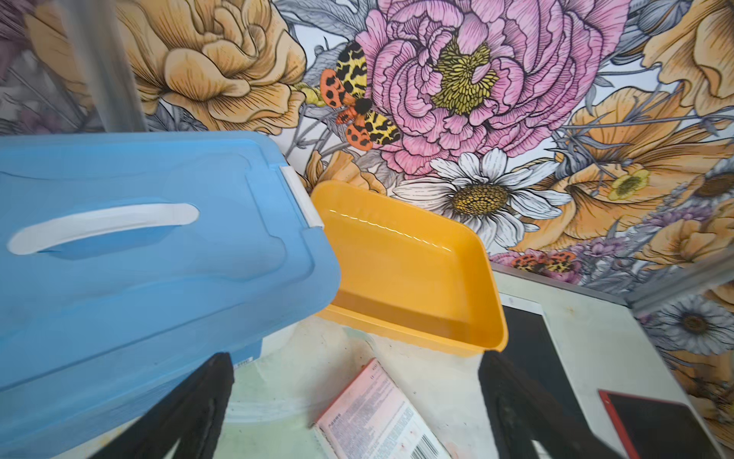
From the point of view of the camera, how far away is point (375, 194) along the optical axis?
1.655 ft

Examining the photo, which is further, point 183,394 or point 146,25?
point 146,25

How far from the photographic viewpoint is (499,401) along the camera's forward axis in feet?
0.28

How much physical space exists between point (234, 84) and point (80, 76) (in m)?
0.18

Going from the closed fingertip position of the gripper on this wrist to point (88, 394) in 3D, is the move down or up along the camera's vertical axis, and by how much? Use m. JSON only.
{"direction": "down", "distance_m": 0.041}

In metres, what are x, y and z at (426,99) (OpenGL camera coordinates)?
(0.101, 0.173, -0.388)

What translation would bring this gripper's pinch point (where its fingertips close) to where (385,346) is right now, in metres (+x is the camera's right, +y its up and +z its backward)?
(0.039, -0.127, -0.299)

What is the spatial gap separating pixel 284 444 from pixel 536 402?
0.32 meters

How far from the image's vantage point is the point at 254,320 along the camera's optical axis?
0.19 metres

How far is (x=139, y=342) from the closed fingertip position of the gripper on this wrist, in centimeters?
15.8

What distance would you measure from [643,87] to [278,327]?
0.56m

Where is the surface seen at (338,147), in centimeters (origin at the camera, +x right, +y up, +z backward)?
(-3.7, 12.2, -45.0)

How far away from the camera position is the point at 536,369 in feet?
1.45

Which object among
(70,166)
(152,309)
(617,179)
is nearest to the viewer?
(152,309)

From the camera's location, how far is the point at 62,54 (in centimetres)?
31.2

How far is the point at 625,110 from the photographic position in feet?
1.26

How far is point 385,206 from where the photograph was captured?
51.5 cm

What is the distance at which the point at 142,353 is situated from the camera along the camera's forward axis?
0.530 feet

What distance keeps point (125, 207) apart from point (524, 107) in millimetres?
501

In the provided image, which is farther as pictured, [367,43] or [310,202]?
[367,43]

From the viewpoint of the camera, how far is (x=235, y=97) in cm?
39.9

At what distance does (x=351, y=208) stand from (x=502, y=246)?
1.196 ft

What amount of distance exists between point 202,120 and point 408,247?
0.43 m

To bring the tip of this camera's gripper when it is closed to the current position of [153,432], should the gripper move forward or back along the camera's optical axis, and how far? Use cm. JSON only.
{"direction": "back", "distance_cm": 3.4}

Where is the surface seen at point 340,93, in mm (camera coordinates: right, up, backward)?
(-28, 182, -389)

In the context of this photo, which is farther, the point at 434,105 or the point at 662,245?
the point at 662,245

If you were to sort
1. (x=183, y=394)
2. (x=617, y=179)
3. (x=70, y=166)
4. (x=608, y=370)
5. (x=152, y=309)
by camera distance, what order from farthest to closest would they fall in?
(x=608, y=370) → (x=617, y=179) → (x=70, y=166) → (x=152, y=309) → (x=183, y=394)
